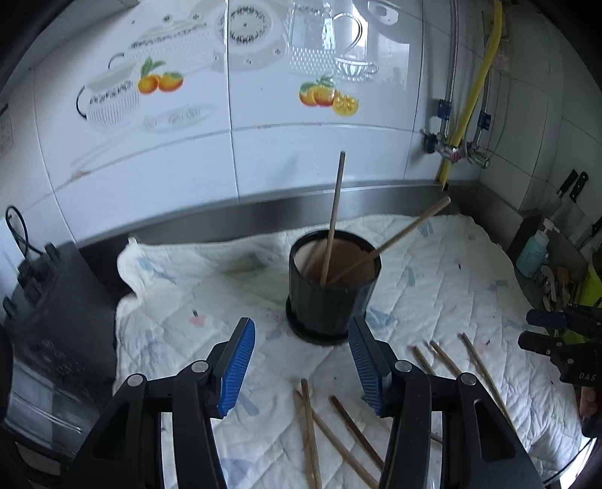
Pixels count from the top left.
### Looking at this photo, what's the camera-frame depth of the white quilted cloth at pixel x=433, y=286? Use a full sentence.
The camera is separated from the white quilted cloth at pixel x=433, y=286 by 36.9 cm.

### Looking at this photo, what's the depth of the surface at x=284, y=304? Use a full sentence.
The camera is separated from the surface at x=284, y=304 by 33.8 cm.

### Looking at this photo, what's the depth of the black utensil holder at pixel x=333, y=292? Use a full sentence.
The camera is separated from the black utensil holder at pixel x=333, y=292 by 22.4 cm.

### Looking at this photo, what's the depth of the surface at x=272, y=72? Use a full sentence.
The camera is separated from the surface at x=272, y=72 by 23.8 cm.

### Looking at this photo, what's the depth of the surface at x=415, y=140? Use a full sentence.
The camera is separated from the surface at x=415, y=140 by 38.0 cm.

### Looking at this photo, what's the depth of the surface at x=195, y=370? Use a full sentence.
The camera is separated from the surface at x=195, y=370 by 7.1 cm.

